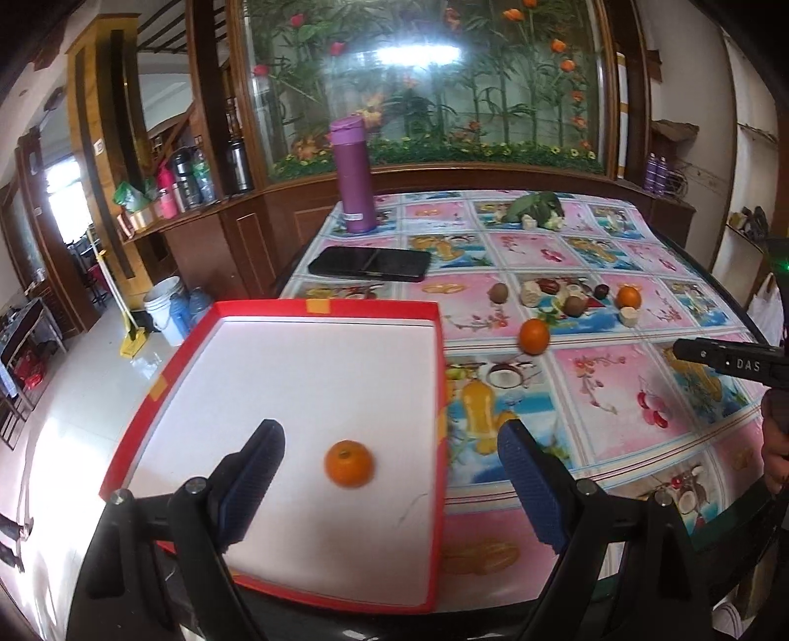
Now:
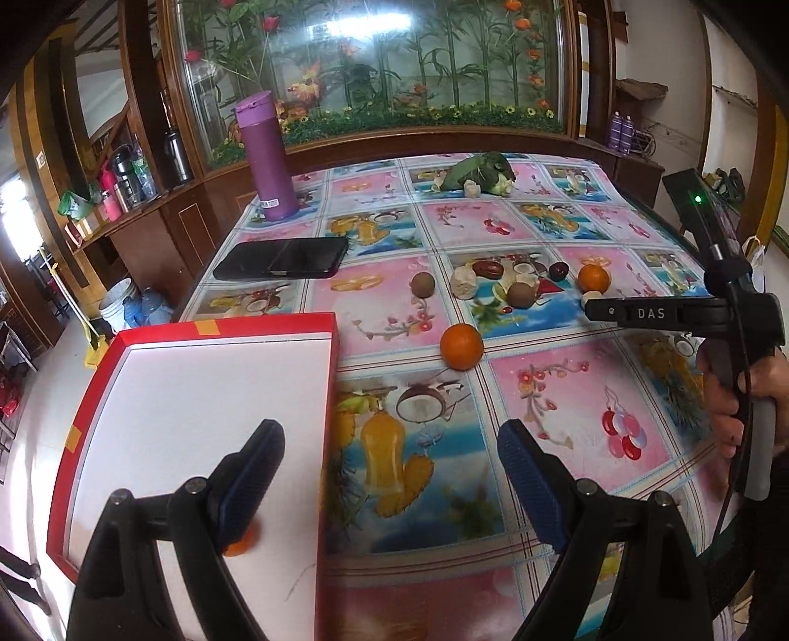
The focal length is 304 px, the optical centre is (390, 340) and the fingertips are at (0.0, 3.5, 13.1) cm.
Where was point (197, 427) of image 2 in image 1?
[305, 386]
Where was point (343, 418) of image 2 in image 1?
[446, 383]
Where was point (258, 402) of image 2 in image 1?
[366, 368]
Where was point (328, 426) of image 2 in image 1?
[439, 385]
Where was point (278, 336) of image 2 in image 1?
[386, 319]
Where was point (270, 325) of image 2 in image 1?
[381, 309]
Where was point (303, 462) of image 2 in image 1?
[415, 413]
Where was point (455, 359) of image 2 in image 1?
[530, 344]
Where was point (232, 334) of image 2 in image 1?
[341, 314]
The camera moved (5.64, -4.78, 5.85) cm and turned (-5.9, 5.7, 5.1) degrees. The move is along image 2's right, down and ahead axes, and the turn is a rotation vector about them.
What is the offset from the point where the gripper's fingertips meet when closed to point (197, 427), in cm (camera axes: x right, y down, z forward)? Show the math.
Same point in image 1: (305, 386)
Lens distortion: too large to triangulate
Estimated depth ≈ 19.5 cm
Right of the camera ≈ -15.1 cm
Down from the camera ≈ 6.8 cm
From the fingertips = (right, down, depth) - fingertips = (-15.1, 6.8, 19.5) - (0.0, 3.5, 13.1) = (-15.1, 3.3, 6.4) cm
Between the fingers? no
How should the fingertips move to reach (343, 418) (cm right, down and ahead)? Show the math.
Same point in image 1: (446, 383)
Lens distortion: small
Without the rotation = (446, 383) rotated by (5.9, -5.7, -5.1) degrees = (417, 347)
Disparity in x = 417 - 343 = 74 px
Pixels from centre = 417 - 390 = 27 px
Depth = (focal length × move right - pixels from centre × move ahead) / disparity = (304 × 5.64 - 27 × 5.85) / 74 = (1714.56 - 157.95) / 74 = 1556.61 / 74 = 21.0 cm
Right of the camera ≈ -3.3 cm
Down from the camera ≈ 5.6 cm
From the fingertips = (right, down, depth) - fingertips = (-3.3, 5.6, 21.0) - (0.0, 3.5, 13.1) = (-3.3, 2.1, 7.9) cm
Between the fingers? no
